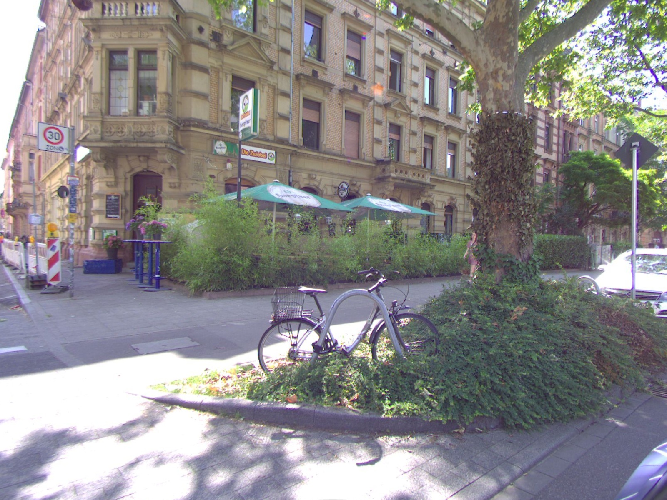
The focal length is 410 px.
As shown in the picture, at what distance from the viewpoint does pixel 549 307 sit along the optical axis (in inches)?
199

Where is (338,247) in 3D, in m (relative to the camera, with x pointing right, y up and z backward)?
(0.15, 0.07, -11.38)

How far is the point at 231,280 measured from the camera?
384 inches

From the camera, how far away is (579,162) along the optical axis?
2467cm

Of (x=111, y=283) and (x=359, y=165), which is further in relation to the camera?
(x=359, y=165)

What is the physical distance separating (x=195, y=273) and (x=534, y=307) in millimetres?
7504

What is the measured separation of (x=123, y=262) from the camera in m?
14.8

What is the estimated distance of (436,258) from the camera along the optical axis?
1491cm

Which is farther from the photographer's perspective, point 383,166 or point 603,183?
point 603,183

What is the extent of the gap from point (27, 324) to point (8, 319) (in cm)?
88

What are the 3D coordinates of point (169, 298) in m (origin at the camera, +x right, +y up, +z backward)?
(-3.54, -1.01, -8.97)

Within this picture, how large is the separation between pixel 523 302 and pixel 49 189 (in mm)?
30964

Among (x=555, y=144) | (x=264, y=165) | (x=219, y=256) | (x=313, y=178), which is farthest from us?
(x=555, y=144)

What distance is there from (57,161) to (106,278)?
1349cm

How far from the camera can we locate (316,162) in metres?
18.5

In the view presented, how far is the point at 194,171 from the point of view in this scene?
1475 cm

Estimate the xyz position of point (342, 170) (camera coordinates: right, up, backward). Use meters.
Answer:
(0.41, 3.64, -19.51)

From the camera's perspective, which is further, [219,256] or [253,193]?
[253,193]

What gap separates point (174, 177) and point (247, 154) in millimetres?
2892

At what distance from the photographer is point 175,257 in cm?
983

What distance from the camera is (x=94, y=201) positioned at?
15511 mm

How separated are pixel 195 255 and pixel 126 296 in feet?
5.56

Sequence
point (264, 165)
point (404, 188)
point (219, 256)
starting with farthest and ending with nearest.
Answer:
1. point (404, 188)
2. point (264, 165)
3. point (219, 256)
